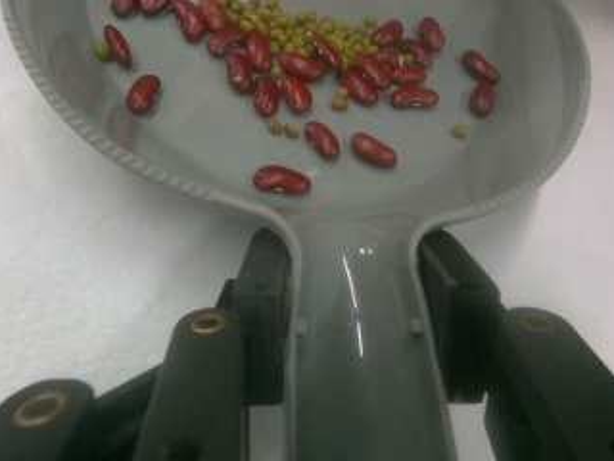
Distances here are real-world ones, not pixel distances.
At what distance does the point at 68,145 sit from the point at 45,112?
0.047 feet

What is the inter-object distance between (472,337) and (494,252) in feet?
0.242

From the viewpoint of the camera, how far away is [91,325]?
0.104m

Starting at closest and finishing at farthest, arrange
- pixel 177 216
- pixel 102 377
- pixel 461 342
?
pixel 461 342
pixel 102 377
pixel 177 216

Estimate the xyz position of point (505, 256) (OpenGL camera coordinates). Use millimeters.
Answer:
(66, -9, -138)

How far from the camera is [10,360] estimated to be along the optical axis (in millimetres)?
98

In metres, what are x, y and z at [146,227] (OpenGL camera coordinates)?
(-0.045, 0.001, -0.118)

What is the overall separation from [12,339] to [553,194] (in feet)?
0.583

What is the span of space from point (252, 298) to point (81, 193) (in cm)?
7.4

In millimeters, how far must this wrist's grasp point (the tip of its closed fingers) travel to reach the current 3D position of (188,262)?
43

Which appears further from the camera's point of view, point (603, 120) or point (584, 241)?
point (603, 120)

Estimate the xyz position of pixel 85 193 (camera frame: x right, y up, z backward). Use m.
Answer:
(-0.063, 0.011, -0.119)

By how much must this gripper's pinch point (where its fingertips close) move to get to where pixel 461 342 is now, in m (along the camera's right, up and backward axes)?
(0.017, -0.013, 0.039)

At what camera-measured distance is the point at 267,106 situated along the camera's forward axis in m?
0.134

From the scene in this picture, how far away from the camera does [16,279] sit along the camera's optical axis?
0.346 ft

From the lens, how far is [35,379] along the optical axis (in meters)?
0.097

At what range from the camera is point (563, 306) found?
0.440 ft

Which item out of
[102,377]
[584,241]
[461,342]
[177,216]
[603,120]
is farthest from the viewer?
[603,120]

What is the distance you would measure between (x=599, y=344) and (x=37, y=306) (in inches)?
6.46

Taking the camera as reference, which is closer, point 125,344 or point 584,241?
point 125,344

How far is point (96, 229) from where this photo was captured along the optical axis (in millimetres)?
115

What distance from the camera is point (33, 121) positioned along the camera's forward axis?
0.412ft

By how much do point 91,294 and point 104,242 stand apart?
0.048ft

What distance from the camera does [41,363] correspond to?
0.323 ft

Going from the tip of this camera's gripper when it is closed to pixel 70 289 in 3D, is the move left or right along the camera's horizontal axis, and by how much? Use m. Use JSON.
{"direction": "left", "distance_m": 0.071}

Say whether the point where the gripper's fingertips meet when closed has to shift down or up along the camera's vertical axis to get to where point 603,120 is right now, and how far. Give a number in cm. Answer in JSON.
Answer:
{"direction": "up", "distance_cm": 5.7}

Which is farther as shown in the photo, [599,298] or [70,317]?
[599,298]
